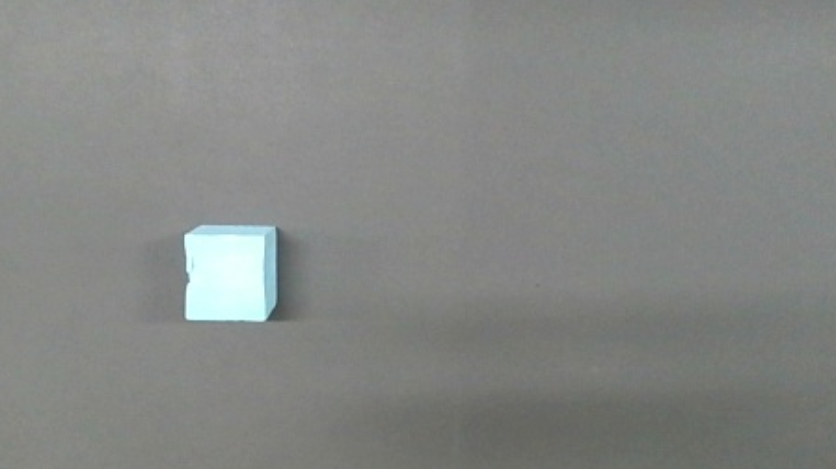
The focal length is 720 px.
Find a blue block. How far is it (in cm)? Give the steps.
Pixel: (228, 255)
Edge pixels: (230, 226), (230, 321)
Apparent size = 321 − 226 = 95 px
True size ≈ 6.8 cm
Distance = focal length × true size ÷ apparent size = 720 × 6.8 ÷ 95 = 51.5 cm
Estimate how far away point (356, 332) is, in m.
0.574
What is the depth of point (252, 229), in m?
0.537
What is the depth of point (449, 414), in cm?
58.6
